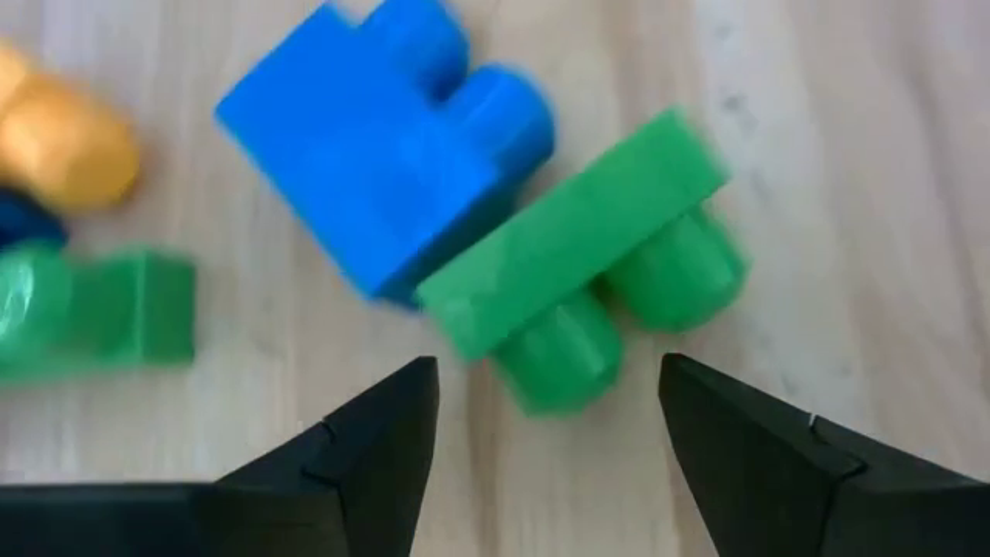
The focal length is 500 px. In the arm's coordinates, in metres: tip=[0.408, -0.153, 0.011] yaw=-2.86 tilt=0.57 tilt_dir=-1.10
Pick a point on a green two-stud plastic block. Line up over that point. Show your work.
Green two-stud plastic block: pixel (596, 271)
Going straight down, the gripper lands at: (545, 371)
Offset right in the image: about 0.011 m
Offset up in the image: about 0.020 m
Image right, in the arm's axes = (cos(yaw), sin(yaw)) = (cos(-2.86), sin(-2.86)) = (-0.961, -0.278)
Image up, in the arm's axes = (-sin(yaw), cos(yaw)) = (0.278, -0.961)
Move = offset right * image right + offset up * image up = 0.011 * (-0.961, -0.278) + 0.020 * (0.278, -0.961) = (-0.005, -0.022) m
Goal = tip + move = (0.408, -0.153) + (-0.005, -0.022) = (0.403, -0.175) m
Length of the move = sqrt((-0.005)^2 + (-0.022)^2) = 0.023 m
Lined up before moving (within 0.02 m)? 0.023 >= 0.02, so no
